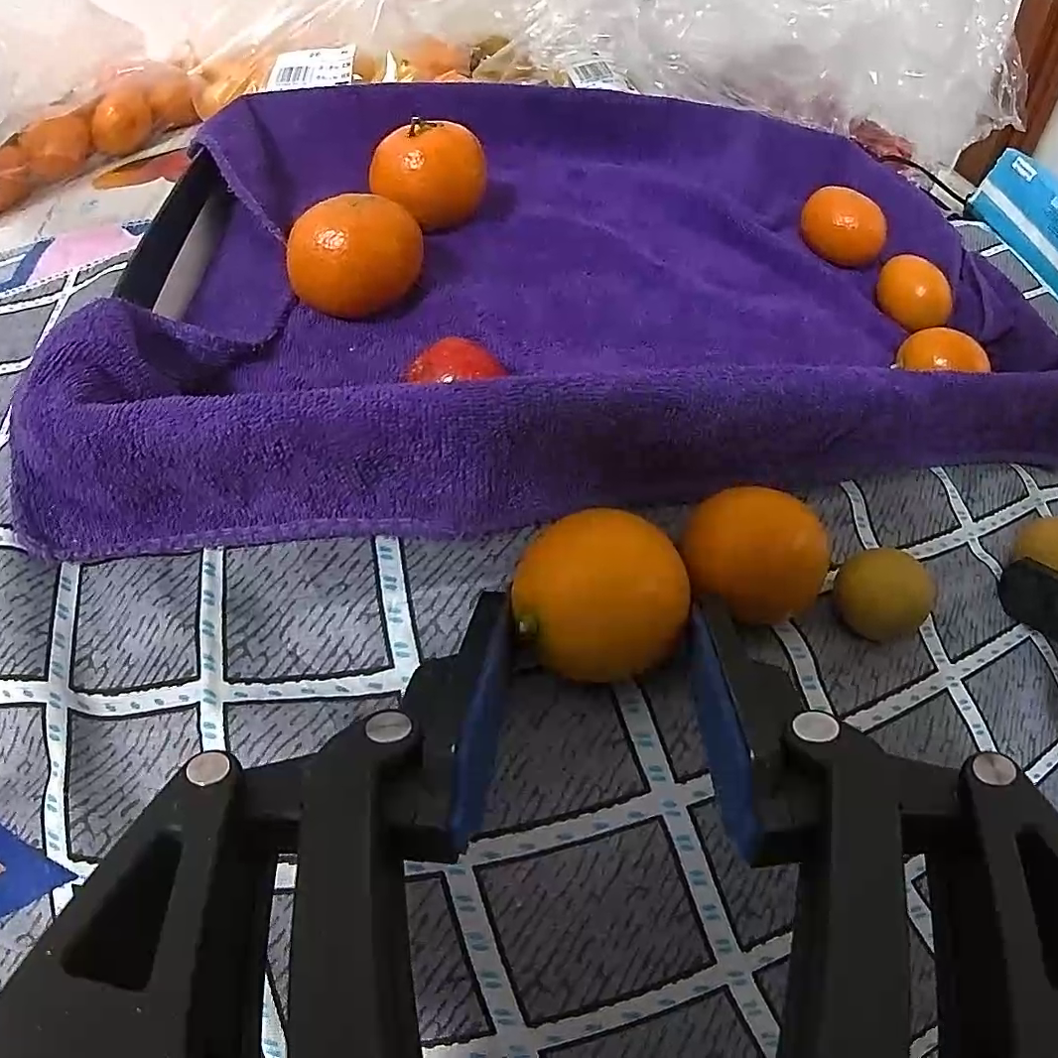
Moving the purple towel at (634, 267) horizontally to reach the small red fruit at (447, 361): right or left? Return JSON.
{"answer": "left"}
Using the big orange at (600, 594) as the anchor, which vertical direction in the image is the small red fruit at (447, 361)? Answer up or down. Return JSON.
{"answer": "up"}
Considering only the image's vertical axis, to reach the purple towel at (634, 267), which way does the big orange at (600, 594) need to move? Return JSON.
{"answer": "up"}
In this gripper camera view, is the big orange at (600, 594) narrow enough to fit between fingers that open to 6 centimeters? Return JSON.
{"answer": true}
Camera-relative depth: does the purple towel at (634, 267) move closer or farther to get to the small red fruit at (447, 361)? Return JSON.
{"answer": "closer"}
